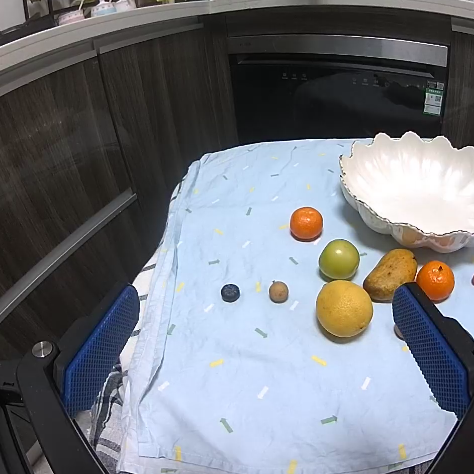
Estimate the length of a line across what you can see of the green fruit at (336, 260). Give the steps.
Actual size: about 4.9 cm
Edges: (318, 260), (360, 260)
Apparent size = 360 - 318 = 42 px
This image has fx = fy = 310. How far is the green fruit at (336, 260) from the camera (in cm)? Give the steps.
Depth = focal length * actual size / apparent size = 310 * 4.9 / 42 = 36.2 cm
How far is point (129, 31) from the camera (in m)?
0.545
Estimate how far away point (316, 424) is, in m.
0.212
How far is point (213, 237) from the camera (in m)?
0.430
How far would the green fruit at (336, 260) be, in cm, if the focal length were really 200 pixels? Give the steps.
Depth = focal length * actual size / apparent size = 200 * 4.9 / 42 = 23.3 cm
